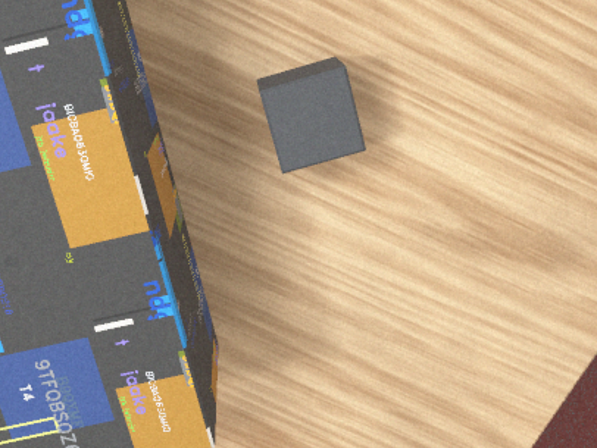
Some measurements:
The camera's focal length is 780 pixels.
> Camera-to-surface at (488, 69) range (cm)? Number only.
25.9
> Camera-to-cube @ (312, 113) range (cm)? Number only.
23.2
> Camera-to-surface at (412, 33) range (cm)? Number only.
25.3
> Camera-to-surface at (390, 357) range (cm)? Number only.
28.9
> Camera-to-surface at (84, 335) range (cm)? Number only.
20.6
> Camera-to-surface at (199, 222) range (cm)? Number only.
26.7
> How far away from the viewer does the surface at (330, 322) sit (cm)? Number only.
28.3
